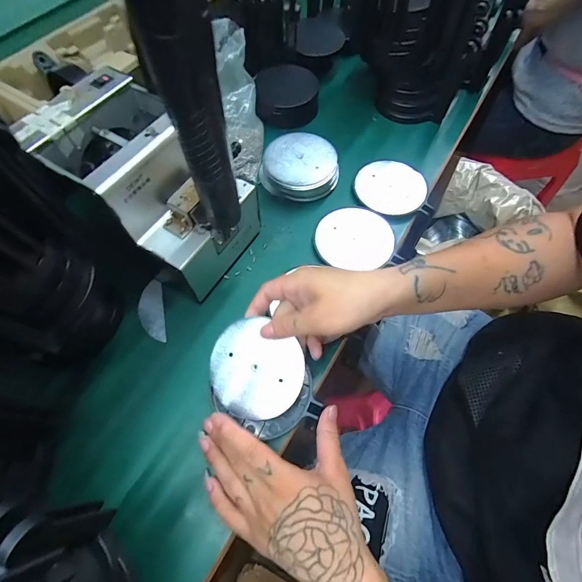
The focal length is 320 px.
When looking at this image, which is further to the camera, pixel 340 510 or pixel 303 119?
pixel 303 119

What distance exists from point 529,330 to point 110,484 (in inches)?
18.66

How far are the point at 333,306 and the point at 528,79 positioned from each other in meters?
0.88

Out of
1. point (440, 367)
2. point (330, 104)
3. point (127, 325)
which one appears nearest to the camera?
point (127, 325)

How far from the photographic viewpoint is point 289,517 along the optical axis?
9.73 inches

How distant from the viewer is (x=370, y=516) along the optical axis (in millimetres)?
399

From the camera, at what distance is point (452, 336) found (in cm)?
48.2

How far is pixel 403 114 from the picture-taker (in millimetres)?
502

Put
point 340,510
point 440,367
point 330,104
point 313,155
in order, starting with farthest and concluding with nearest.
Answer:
point 330,104 > point 440,367 > point 313,155 > point 340,510

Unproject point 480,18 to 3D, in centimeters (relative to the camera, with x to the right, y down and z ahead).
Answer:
(24.5, -35.3, 41.8)

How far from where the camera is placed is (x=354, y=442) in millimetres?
489

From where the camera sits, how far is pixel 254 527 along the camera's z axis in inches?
10.24

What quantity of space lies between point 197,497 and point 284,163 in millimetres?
389

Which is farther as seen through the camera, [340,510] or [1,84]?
[1,84]

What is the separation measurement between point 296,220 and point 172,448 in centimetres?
29.3

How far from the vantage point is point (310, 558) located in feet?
0.79

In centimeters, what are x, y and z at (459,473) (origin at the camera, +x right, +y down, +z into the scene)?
(19.2, 20.8, 36.6)

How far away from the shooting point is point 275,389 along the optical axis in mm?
301

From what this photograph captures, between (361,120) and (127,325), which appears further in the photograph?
(361,120)

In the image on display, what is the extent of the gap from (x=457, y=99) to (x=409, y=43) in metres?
0.14

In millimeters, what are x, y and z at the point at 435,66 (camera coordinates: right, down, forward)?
(215, -333, 480)

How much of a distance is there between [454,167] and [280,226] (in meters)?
0.45

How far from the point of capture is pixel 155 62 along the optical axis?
0.594 feet
